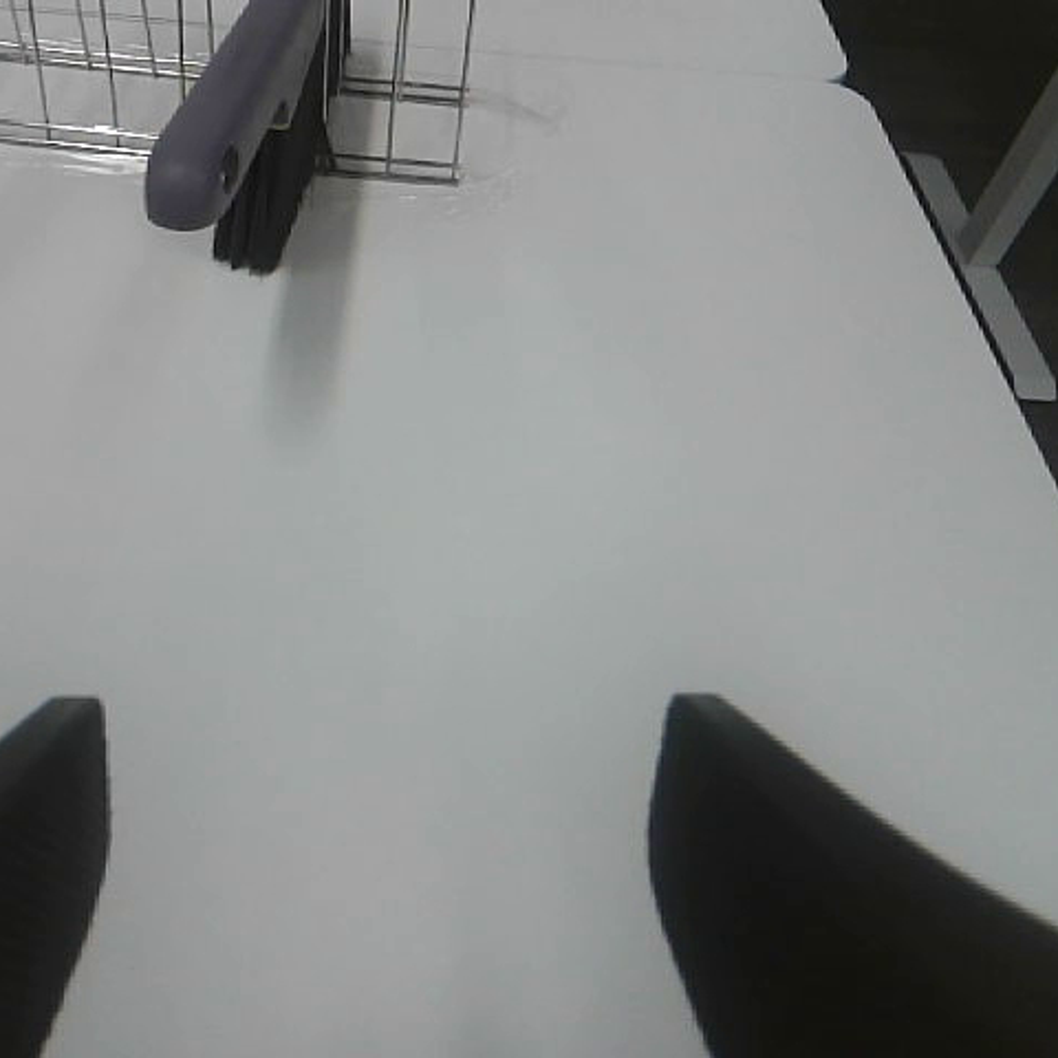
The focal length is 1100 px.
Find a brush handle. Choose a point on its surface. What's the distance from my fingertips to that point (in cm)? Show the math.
Where the fingertips would meet: pixel (383, 777), depth ~ 12.0 cm
Brush handle: pixel (241, 98), depth ~ 40.5 cm
Ahead = object depth - fingertip depth = 40.5 - 12.0 = 28.5 cm
Right of the fingertips ~ -5.2 cm
Down from the fingertips ~ -17.5 cm
Distance = sqrt(ahead**2 + right**2 + down**2) = sqrt(28.5**2 + (-5.2)**2 + (-17.5)**2) = 33.8 cm
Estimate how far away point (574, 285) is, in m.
0.548
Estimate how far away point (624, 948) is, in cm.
34.4
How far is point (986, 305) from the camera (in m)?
1.606
